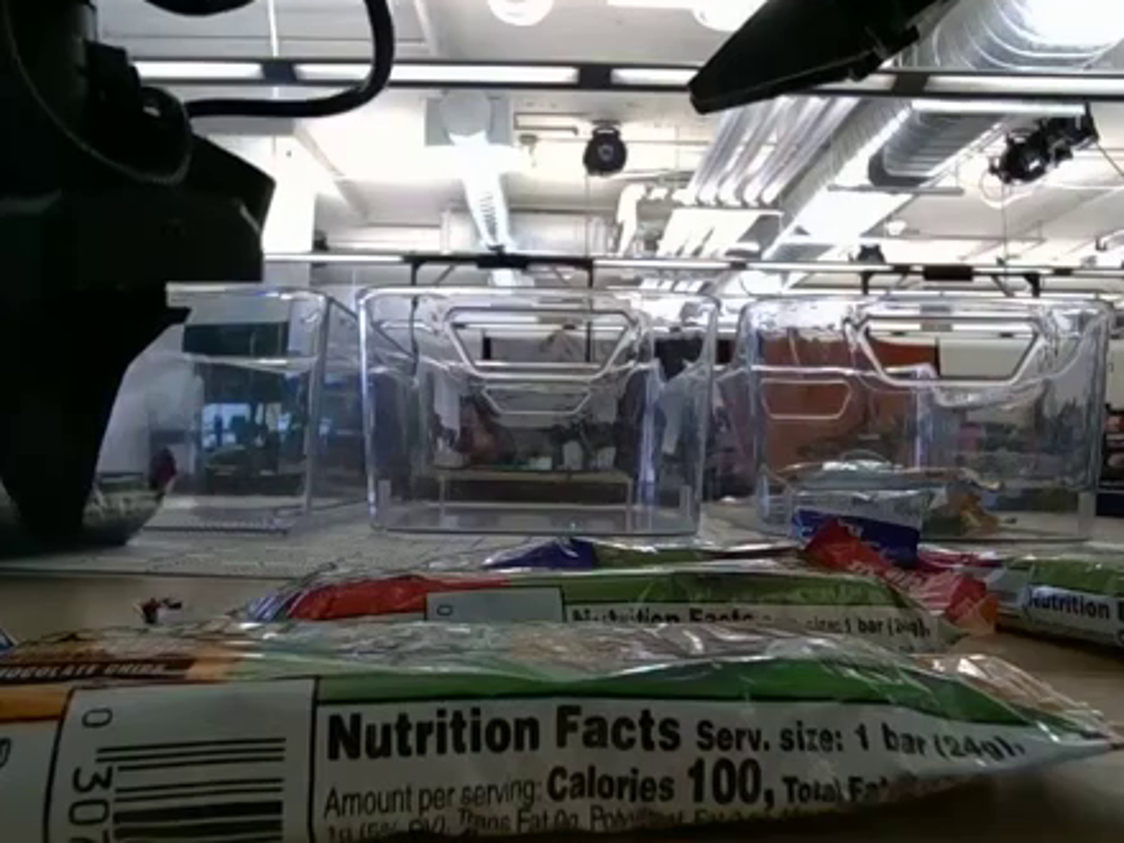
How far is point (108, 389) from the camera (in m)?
0.239
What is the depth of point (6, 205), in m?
0.175
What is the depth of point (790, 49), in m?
0.360
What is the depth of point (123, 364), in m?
0.239
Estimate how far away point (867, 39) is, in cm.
33.5
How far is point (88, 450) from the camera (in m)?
0.241
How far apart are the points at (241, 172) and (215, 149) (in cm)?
1.1
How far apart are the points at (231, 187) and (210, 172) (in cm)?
7.7
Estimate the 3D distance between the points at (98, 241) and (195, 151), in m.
0.102
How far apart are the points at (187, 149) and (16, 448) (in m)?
0.106
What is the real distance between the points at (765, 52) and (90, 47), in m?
0.262
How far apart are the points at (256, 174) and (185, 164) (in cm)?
2.6
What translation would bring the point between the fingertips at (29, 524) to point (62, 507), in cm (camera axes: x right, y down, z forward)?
2.0, -0.8, -1.7
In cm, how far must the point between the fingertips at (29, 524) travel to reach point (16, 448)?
4.5
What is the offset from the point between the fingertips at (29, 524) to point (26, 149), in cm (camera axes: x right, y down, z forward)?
1.9, -10.7, -3.2
